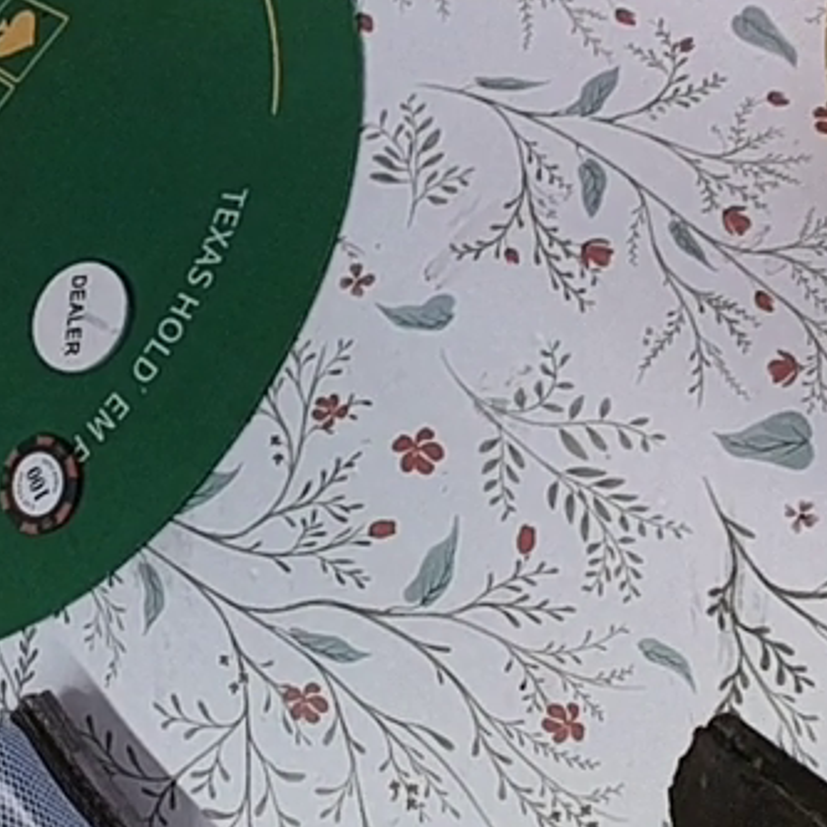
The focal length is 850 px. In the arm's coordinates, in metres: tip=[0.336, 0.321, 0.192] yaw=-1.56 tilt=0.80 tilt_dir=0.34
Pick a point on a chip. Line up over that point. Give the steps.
Chip: pixel (40, 485)
Where the gripper would land: (499, 668)
Offset right in the image ≈ -0.177 m
Offset up in the image ≈ 0.071 m
Image right, in the arm's axes = (cos(yaw), sin(yaw)) = (cos(-1.56), sin(-1.56)) = (0.011, -1.000)
Image up, in the arm's axes = (-sin(yaw), cos(yaw)) = (1.000, 0.011)
Move = offset right × image right + offset up × image up = -0.177 × (0.011, -1.000) + 0.071 × (1.000, 0.011) = (0.069, 0.178) m
New position = tip + move = (0.336, 0.321) + (0.069, 0.178) = (0.405, 0.499) m
Length of the move = √(0.069² + 0.178²) = 0.191 m
Lined up before moving (within 0.02 m)? 0.191 ≥ 0.02, so no
